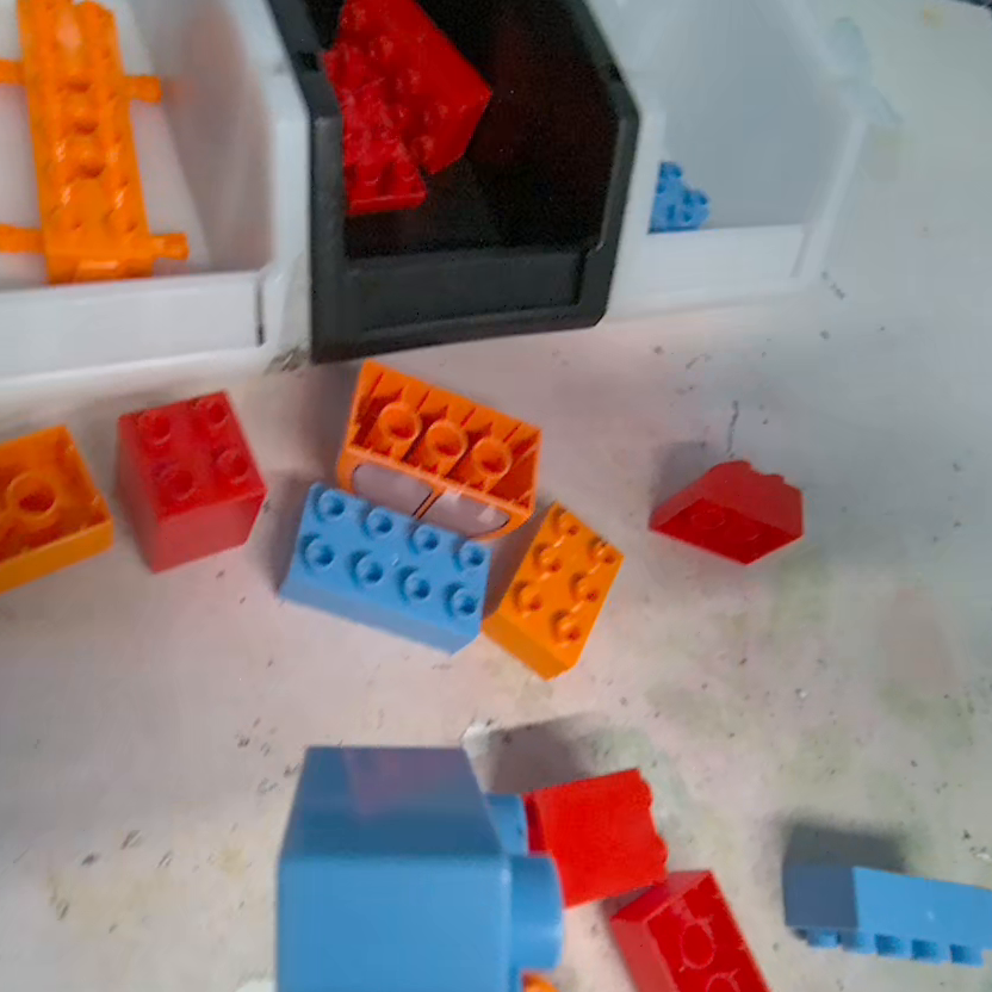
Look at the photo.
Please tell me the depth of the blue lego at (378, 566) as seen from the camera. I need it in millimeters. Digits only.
249
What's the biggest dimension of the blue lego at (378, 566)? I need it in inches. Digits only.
2.5
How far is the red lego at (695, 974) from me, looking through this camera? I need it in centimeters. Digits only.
24.7
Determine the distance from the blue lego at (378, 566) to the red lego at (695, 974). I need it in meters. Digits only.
0.153
